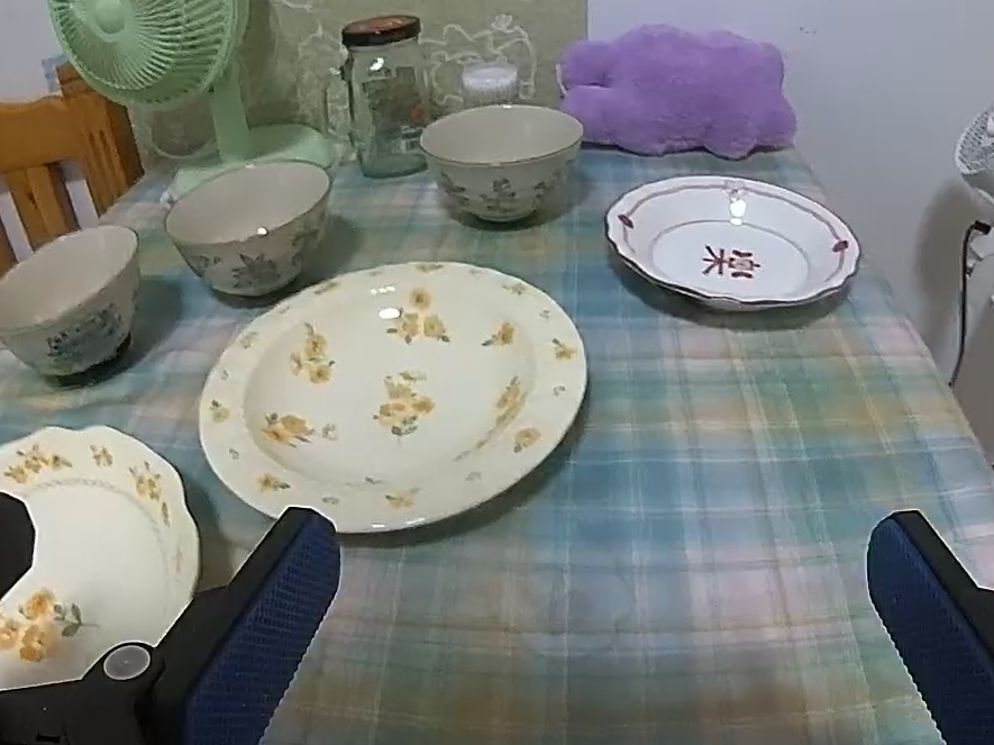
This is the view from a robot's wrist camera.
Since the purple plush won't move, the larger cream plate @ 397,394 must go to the right in the image to meet it.
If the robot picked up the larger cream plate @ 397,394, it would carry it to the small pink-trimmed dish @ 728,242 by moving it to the right in the frame.
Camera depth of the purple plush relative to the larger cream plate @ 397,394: farther.
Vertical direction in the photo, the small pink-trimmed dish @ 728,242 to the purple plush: up.
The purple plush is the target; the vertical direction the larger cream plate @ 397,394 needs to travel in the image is up.
